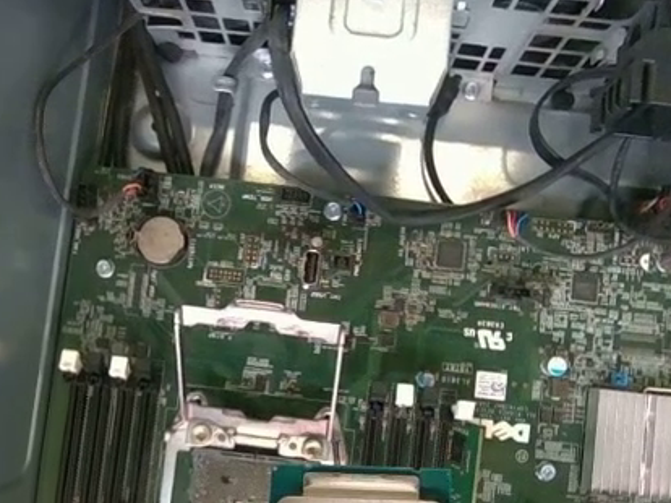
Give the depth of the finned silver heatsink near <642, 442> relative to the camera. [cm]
25

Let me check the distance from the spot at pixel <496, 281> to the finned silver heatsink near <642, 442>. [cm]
9

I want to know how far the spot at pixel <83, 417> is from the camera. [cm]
26

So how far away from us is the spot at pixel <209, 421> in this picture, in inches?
10

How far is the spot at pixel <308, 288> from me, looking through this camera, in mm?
274

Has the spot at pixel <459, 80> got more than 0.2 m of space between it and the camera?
yes

